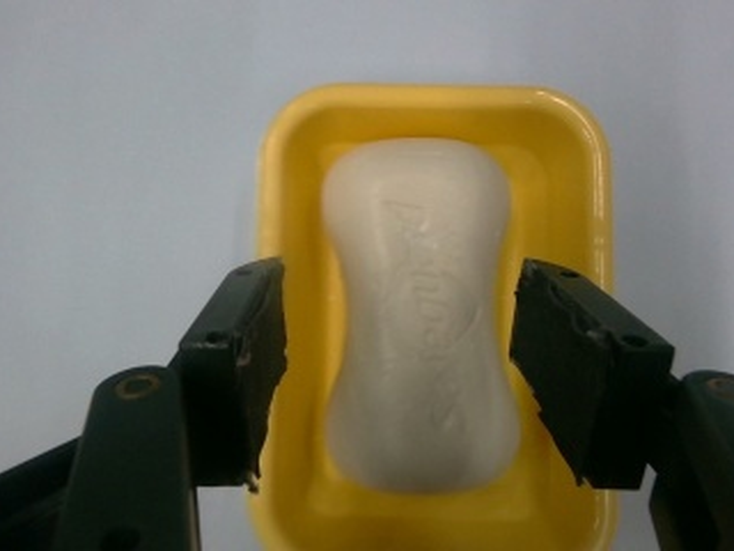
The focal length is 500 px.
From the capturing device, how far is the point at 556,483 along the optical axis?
137 mm

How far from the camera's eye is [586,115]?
13.1 cm

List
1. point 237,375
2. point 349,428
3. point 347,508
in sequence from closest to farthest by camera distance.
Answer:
point 237,375
point 349,428
point 347,508

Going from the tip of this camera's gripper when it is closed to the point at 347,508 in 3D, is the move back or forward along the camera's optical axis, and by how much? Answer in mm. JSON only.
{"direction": "forward", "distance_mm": 26}

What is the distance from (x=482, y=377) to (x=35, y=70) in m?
0.176

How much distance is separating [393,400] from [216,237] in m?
0.083

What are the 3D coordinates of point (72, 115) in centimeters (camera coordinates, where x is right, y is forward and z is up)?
(-10.0, 16.5, 5.4)

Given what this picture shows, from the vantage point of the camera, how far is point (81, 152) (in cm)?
16.4

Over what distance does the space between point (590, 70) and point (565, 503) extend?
13.7cm

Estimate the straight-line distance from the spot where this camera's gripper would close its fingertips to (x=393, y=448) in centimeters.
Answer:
3.3

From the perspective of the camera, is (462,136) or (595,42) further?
(595,42)

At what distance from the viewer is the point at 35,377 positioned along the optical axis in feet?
0.521

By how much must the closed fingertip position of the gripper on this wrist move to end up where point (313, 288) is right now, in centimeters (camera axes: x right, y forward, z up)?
(-2.1, 3.3, 0.5)

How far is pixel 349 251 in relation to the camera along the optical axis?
0.112 m

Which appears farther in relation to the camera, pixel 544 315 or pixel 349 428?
pixel 349 428

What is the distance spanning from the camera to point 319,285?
0.148m

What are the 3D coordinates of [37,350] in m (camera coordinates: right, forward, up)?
(-0.109, 0.159, -0.025)

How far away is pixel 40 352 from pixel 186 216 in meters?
0.066

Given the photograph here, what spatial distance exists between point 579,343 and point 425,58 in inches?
4.92

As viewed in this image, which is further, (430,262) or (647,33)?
(647,33)

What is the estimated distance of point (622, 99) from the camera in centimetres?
16.9

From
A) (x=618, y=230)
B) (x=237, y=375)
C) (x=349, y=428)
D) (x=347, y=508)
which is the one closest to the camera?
(x=237, y=375)

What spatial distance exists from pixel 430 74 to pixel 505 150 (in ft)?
0.141

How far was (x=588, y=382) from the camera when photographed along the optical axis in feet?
0.243

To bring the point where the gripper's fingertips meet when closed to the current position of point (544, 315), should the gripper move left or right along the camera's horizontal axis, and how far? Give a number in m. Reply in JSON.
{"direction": "right", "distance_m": 0.025}

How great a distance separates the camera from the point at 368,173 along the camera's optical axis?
0.124 metres

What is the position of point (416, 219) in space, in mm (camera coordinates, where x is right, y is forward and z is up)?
(12, 121, 14)
